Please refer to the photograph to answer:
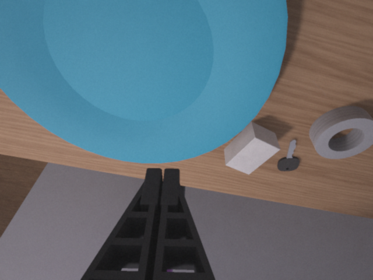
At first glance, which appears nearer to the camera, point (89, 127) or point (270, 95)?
point (270, 95)

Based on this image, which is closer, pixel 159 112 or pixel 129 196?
pixel 159 112

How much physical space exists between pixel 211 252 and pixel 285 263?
21.1 cm

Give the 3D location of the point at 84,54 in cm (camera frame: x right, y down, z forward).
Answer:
(-8.6, -7.2, 19.2)

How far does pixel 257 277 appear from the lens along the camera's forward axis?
58.3 centimetres

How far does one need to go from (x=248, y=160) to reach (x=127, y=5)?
181 millimetres

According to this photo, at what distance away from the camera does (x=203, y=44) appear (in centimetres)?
18.1

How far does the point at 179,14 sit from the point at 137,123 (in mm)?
115

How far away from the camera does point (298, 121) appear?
9.23 inches

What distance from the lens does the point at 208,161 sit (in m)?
0.286

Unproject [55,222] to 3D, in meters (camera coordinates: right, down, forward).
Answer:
(-0.328, 0.206, 0.565)

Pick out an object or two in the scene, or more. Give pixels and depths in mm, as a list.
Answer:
- plate [142, 71]: 200 mm
- block [251, 148]: 231 mm
- key [289, 159]: 272 mm

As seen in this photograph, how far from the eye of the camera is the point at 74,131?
24.0 cm

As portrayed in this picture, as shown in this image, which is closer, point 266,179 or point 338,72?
point 338,72

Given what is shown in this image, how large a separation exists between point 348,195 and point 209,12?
31.7cm

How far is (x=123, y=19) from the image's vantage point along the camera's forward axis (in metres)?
0.171

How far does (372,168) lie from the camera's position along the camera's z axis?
11.03 inches

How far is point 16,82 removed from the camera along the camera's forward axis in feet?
0.659
